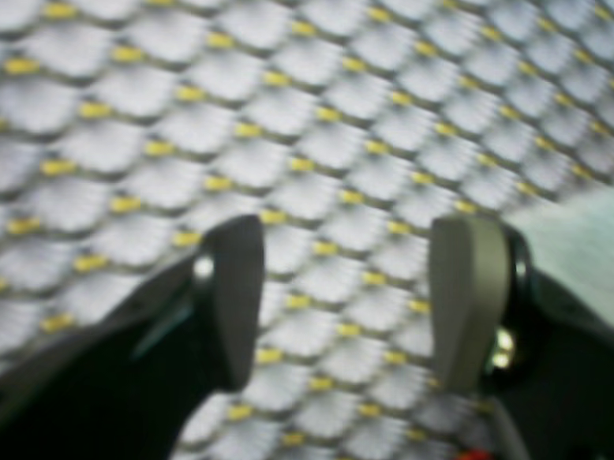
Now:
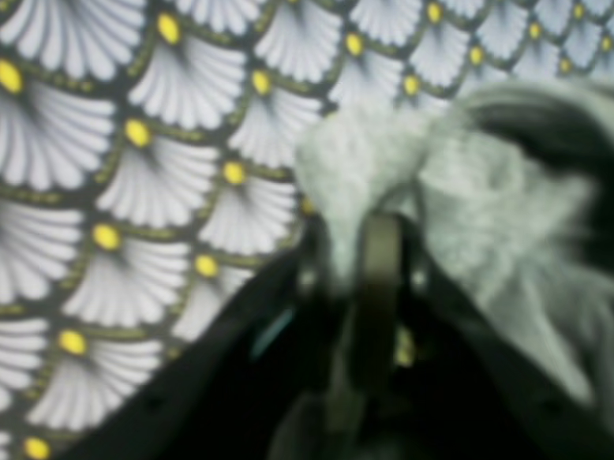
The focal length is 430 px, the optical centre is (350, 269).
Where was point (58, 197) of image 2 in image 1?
[354, 122]
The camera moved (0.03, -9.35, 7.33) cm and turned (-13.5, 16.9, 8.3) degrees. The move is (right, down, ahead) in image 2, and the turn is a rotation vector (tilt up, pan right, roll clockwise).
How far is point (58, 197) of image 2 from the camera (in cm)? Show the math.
In image 1: (354, 122)
Lens distortion: small
With the camera's turn undone = (354, 122) rotated by (13.5, -16.9, -8.3) degrees = (182, -5)
Shift in y = -5 - 197 = -202 px
Pixels from centre = -5 - 269 = -274 px
Depth = (focal length × move down - pixels from centre × move ahead) / shift = (430 × (-9.35) - (-274) × 7.33) / (-202) = (-4020.5 - (-2008.42)) / (-202) = -2012.08 / (-202) = 10.0 cm
